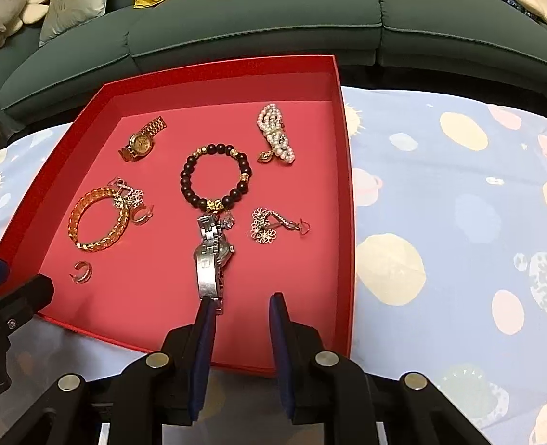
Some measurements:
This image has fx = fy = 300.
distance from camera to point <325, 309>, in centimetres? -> About 15.7 cm.
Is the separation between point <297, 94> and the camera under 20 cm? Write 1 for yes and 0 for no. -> 0
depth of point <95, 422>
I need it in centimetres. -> About 5.7 cm.
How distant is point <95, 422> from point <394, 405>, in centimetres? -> About 8.2 cm.
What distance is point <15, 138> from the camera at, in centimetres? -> About 96.1 cm.
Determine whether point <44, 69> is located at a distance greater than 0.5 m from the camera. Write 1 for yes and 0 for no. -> 1
